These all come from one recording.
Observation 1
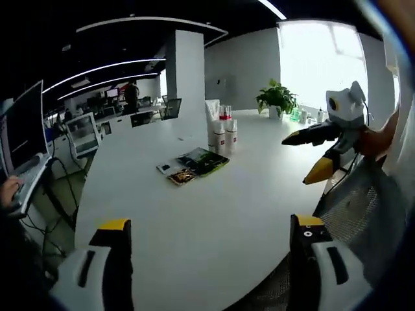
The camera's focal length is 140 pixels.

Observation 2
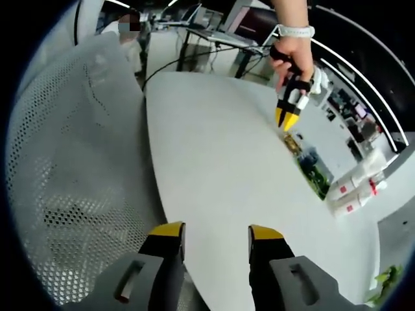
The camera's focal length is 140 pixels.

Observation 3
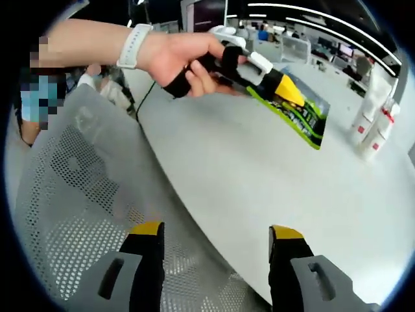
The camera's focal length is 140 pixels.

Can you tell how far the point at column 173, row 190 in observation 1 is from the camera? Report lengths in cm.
~30.8 cm.
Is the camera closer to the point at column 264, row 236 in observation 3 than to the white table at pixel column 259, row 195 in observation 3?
Yes.
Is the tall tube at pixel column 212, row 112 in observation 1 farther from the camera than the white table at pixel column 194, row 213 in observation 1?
Yes.
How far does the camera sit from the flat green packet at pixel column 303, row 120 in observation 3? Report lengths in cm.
~14.1 cm.
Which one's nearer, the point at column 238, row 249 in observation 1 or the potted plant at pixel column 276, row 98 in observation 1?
The point at column 238, row 249 in observation 1.
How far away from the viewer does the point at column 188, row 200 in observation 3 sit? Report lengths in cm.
~15.7 cm.
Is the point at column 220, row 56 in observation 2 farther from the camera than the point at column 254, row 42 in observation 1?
No.
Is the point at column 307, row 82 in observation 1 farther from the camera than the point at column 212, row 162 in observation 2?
Yes.
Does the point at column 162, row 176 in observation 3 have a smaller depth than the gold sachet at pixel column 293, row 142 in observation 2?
Yes.
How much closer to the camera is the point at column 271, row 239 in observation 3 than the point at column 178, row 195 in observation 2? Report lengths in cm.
6.6 cm.
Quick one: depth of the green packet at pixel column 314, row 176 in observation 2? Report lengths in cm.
~25.9 cm.
